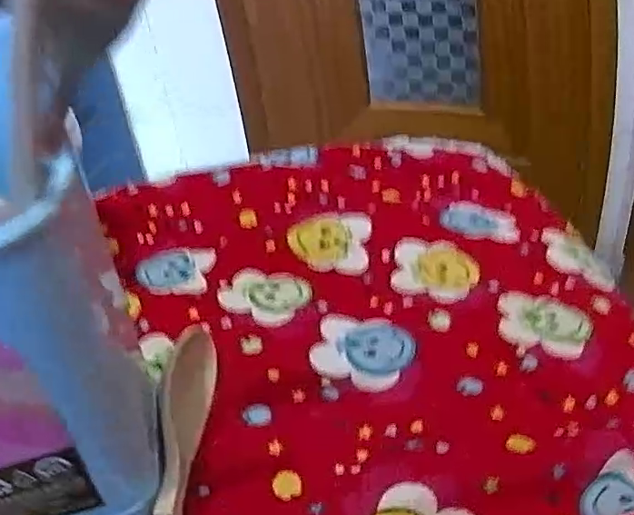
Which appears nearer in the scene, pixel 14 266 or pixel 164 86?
pixel 14 266

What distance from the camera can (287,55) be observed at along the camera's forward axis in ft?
3.968

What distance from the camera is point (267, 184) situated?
30.1cm

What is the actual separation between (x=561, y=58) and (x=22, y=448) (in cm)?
128.0

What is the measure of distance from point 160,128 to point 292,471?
1.332 m

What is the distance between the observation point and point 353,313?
224 millimetres

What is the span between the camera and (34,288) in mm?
92

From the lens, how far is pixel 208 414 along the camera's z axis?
0.181 metres

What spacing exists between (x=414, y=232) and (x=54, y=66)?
0.192m

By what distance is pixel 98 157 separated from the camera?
1.218 m

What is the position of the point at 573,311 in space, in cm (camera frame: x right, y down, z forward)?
(10.6, 1.4, 21.2)

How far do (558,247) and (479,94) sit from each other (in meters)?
1.056

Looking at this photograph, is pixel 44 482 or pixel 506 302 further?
pixel 506 302

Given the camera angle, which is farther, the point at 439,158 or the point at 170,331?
the point at 439,158

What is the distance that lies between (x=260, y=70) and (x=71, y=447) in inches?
47.96

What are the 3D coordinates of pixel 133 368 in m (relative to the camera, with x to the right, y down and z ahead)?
(-0.047, 0.028, 0.134)

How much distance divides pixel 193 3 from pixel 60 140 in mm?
1240

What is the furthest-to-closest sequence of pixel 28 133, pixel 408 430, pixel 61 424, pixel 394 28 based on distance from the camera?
pixel 394 28, pixel 408 430, pixel 61 424, pixel 28 133

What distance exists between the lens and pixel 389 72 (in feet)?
3.966

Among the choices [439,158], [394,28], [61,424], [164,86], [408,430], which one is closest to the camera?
[61,424]

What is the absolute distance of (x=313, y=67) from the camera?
3.991 ft

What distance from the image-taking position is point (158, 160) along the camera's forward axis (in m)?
1.426

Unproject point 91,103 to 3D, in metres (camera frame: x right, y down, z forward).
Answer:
(-0.482, -0.379, 1.182)
